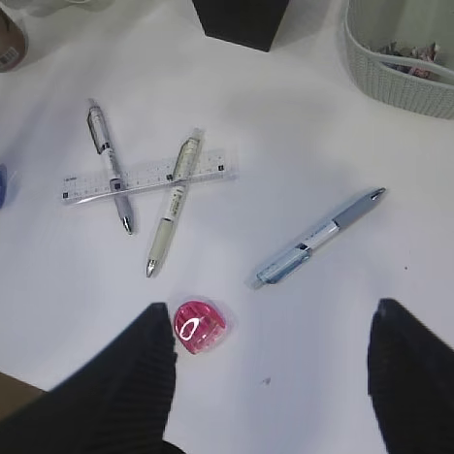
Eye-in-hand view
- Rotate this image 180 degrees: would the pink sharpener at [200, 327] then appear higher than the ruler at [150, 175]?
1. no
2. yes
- 2.
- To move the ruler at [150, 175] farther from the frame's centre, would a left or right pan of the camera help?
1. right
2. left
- 1.
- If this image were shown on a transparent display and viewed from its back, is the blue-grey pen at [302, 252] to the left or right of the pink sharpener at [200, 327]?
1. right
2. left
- 2.
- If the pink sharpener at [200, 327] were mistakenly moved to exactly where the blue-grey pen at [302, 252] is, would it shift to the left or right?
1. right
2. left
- 1.
